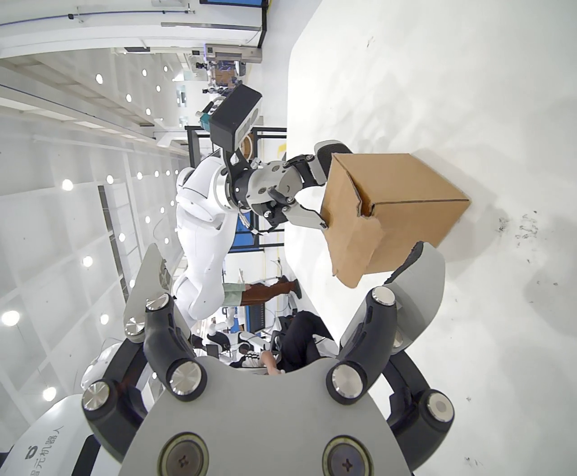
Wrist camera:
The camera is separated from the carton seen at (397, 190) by 15.8 cm.
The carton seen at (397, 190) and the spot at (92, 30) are 408.6 cm apart.
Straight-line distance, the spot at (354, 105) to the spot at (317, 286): 35.3 cm.
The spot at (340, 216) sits 19.9 cm from the camera.
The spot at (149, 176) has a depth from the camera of 519.8 cm.
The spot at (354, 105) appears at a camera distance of 29.4 cm.
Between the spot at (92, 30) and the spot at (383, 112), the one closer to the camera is the spot at (383, 112).
